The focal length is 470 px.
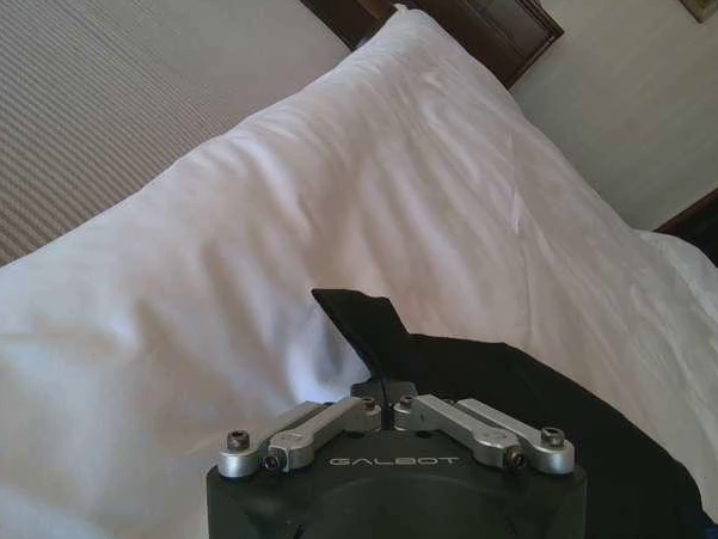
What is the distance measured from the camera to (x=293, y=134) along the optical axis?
402 mm

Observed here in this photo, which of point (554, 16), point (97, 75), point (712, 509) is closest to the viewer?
point (712, 509)

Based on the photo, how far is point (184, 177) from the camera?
30.6 centimetres

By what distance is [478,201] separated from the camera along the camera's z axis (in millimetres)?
585

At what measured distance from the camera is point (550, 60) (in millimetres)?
3029

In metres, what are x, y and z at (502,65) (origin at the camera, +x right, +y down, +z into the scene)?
(0.806, -1.148, 2.673)

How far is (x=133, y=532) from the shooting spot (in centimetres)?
15.0

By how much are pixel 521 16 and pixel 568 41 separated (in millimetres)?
608

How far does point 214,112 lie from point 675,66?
10.667ft

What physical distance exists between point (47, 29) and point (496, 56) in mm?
2564

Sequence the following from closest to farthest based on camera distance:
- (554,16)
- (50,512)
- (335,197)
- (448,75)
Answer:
(50,512), (335,197), (448,75), (554,16)

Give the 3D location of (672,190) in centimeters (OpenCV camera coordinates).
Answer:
(215.9, -54.3, 325.9)

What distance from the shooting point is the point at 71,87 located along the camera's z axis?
1.680 feet

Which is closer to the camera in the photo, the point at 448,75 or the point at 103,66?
the point at 103,66

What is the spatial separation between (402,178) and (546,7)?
304.3 centimetres

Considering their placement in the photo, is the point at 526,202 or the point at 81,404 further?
the point at 526,202

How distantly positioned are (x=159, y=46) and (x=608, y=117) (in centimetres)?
318.3

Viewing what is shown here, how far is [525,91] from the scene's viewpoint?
3150 mm

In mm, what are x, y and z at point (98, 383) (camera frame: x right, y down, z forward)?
(-96, 42, 170)

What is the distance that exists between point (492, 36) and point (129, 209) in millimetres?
2798

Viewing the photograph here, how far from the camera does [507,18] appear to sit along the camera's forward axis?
255.7 centimetres

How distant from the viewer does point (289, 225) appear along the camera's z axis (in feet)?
0.995
